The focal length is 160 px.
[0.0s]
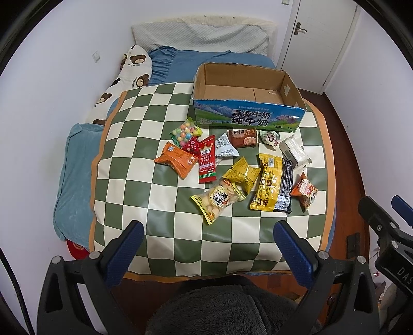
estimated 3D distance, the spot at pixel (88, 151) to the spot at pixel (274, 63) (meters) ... 1.973
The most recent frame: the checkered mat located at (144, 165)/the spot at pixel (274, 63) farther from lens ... spot at pixel (274, 63)
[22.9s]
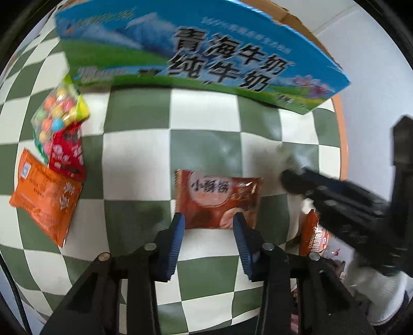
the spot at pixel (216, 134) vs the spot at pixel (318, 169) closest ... spot at pixel (216, 134)
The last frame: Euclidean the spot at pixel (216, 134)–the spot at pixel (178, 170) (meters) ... 0.061
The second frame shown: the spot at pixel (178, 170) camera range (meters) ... 0.175
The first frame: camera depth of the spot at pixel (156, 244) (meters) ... 0.367
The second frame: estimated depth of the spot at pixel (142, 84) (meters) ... 0.168
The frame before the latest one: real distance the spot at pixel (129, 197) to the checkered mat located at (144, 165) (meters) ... 0.098
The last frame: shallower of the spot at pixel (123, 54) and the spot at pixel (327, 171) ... spot at pixel (123, 54)
